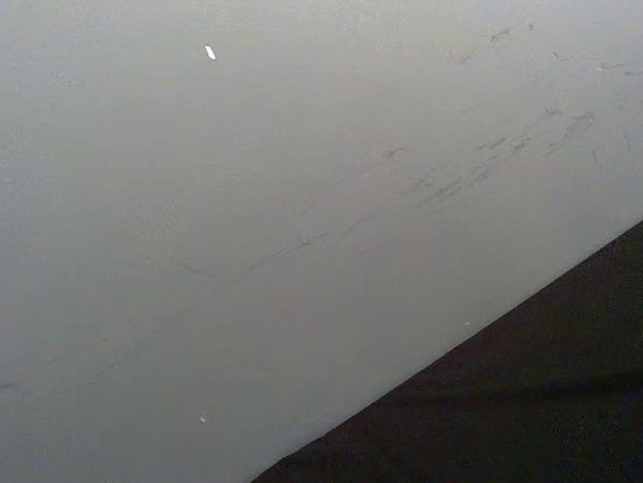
Guess how far the point at [558, 113] is from the lens. Give it in inches.
17.7 inches

Guess how far the point at [87, 174] is from the lens. Give it in inches.
13.1 inches

Guess how far the point at [275, 429] is from the lens. Give it in inches.
15.4 inches

Guess how far the point at [105, 72] is from the lens. Give it in inches.
13.0 inches

Guess how far the point at [76, 245] is from the lens. Give it in inches.
13.2 inches

Guess how far the point at [370, 165] is from the lens. Give it in inches.
15.6 inches

The point at [87, 174] to the point at [275, 429], how far? Give it in inches.
10.3 inches

